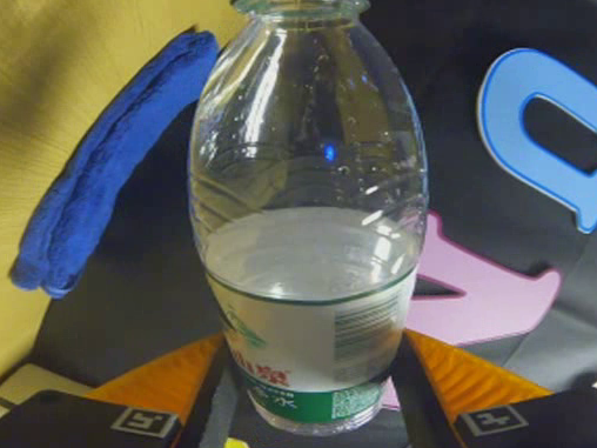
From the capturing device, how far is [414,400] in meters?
0.098

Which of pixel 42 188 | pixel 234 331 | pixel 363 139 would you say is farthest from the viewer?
pixel 42 188

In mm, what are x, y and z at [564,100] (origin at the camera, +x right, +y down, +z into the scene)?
(450, -236, 431)

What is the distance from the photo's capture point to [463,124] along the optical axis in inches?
18.55

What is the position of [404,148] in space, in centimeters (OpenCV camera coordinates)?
(2.6, -2.1, 8.4)

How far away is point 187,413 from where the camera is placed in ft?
0.272

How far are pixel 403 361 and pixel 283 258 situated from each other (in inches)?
2.93

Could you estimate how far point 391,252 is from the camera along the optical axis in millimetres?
88

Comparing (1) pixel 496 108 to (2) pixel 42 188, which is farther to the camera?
(1) pixel 496 108

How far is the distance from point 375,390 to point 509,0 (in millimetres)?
692

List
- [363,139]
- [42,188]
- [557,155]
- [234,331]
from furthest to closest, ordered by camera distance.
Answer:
[557,155]
[42,188]
[234,331]
[363,139]

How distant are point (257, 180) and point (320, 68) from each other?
33 mm

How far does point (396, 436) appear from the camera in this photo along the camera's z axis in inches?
17.52

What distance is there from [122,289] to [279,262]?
43.7cm

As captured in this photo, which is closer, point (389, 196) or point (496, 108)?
point (389, 196)

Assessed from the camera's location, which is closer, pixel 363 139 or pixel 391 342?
pixel 363 139

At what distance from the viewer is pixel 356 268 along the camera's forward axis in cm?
8.6

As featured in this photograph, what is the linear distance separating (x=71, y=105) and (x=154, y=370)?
238 mm

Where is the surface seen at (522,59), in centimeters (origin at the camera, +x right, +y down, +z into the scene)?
(37.5, -31.4, 44.1)

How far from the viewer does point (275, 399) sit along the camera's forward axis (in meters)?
0.116

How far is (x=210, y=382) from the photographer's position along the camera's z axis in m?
0.103

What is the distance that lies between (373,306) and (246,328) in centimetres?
3.8

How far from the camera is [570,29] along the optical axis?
386 millimetres
